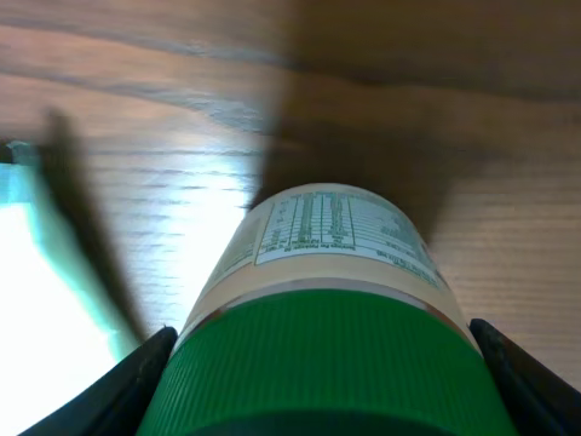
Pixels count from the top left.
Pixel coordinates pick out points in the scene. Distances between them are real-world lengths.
* **measured distance the spot at pixel <533, 28> to the spot at pixel <563, 164>:** 1.7 inches
* **measured distance the spot at pixel <136, 133> to the spot at pixel <408, 205>:** 3.5 inches
* **measured distance the spot at pixel <228, 208> to the spot at pixel <332, 236>:** 2.2 inches
* **closest to lens, the spot at pixel <228, 208> or the spot at pixel <533, 28>:** The spot at pixel <533, 28>
* **distance camera to the spot at pixel <408, 205>:** 5.0 inches
* **measured depth of the spot at pixel <199, 260>:** 5.7 inches
* **depth reading for the spot at pixel <332, 236>:** 3.4 inches
* **the spot at pixel <563, 164> depth:** 4.6 inches
